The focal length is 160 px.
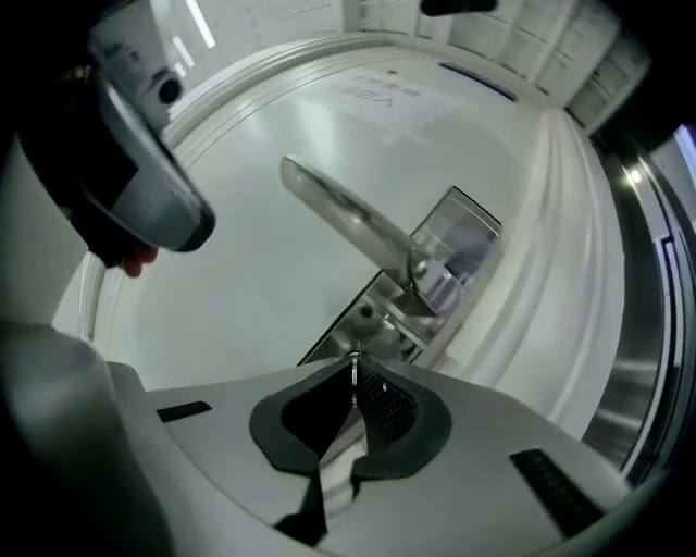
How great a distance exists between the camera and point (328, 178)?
0.087m

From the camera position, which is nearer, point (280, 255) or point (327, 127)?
point (280, 255)

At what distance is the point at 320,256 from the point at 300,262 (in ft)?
0.066

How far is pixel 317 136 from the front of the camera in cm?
19.3

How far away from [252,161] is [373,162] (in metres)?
0.180

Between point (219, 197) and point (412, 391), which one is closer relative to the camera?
point (412, 391)

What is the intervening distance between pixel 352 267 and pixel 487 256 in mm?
132

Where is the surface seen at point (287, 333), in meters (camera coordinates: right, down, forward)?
(-0.058, 0.051, 0.139)

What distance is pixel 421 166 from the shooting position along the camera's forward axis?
167 mm

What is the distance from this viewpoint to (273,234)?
0.538 ft

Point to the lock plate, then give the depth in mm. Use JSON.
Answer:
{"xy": [462, 245], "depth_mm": 136}

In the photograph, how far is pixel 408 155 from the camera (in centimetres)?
17.3

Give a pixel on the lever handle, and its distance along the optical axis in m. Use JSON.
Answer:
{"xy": [337, 211], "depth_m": 0.083}

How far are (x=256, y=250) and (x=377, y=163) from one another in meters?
0.172

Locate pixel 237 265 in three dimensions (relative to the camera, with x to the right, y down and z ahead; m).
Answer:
(-0.125, -0.012, 0.159)

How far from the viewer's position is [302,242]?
158 millimetres

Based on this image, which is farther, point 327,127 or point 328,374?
point 327,127

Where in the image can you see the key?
[353,357]

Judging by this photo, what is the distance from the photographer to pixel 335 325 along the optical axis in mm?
136

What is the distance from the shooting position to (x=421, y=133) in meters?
0.181
